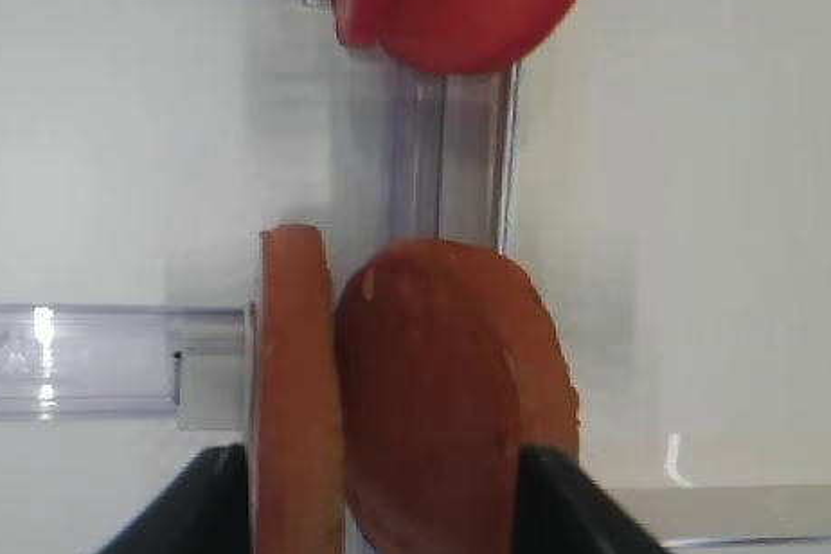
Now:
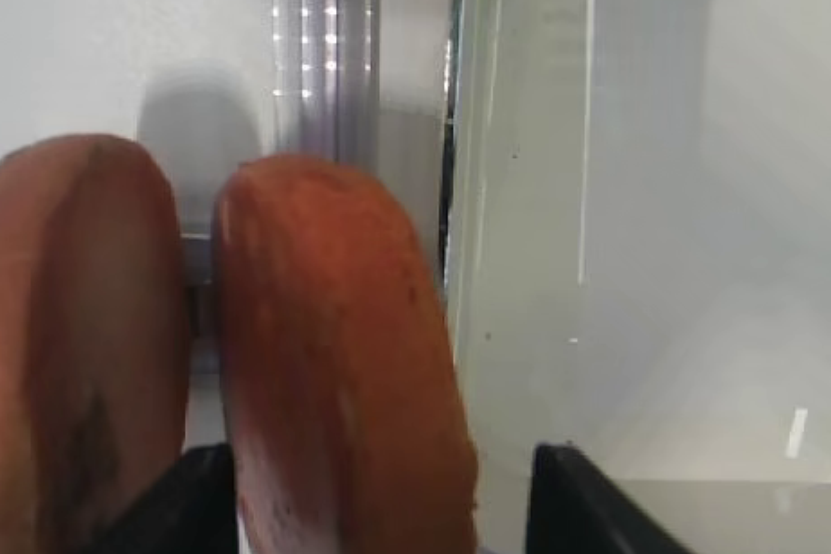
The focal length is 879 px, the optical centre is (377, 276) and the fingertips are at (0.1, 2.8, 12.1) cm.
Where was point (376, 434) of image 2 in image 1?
[528, 375]
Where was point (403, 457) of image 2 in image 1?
[543, 388]
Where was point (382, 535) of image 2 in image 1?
[537, 433]
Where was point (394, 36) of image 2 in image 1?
[449, 207]
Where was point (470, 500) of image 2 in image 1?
[576, 419]
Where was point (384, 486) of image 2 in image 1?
[535, 404]
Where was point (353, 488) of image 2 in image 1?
[518, 405]
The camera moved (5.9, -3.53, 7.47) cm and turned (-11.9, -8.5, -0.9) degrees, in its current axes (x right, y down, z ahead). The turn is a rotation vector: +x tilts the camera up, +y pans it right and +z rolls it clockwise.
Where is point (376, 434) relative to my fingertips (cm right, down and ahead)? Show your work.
Match in image 1: (528, 375)
Lens distortion: small
Without the rotation = (528, 375) rotated by (11.9, 8.5, 0.9) degrees = (667, 195)
Shift in x = 667 - 376 = 291 px
Pixels from centre = 667 - 377 = 290 px
Depth = (focal length * move right - pixels from centre * move ahead) / shift = (879 * 5.9 - 290 * 7.47) / 291 = (5186.1 - 2166.3) / 291 = 3019.8 / 291 = 10.4 cm
Right of the camera = (x - centre x) * depth / focal length = (376 - 377) * 10.4 / 879 = 0.0 cm
Down from the camera = (y - centre y) * depth / focal length = (434 - 276) * 10.4 / 879 = 1.9 cm
From the fingertips = (right, down, depth) - fingertips = (0.0, 1.9, 10.4) - (0.1, 2.8, 12.1) = (-0.1, -0.9, -1.7) cm
If I closed now, would that point be between the fingertips? maybe
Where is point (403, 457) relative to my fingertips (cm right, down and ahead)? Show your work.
Match in image 1: (543, 388)
Lens distortion: small
Without the rotation = (543, 388) rotated by (11.9, 8.5, 0.9) degrees = (682, 209)
Shift in x = 682 - 403 = 279 px
Pixels from centre = 682 - 377 = 305 px
Depth = (focal length * move right - pixels from centre * move ahead) / shift = (879 * 5.9 - 305 * 7.47) / 279 = (5186.1 - 2278.35) / 279 = 2907.75 / 279 = 10.4 cm
Right of the camera = (x - centre x) * depth / focal length = (403 - 377) * 10.4 / 879 = 0.3 cm
Down from the camera = (y - centre y) * depth / focal length = (457 - 276) * 10.4 / 879 = 2.1 cm
From the fingertips = (right, down, depth) - fingertips = (0.3, 2.1, 10.4) - (0.1, 2.8, 12.1) = (0.2, -0.7, -1.7) cm
If I closed now, would that point be between the fingertips? maybe
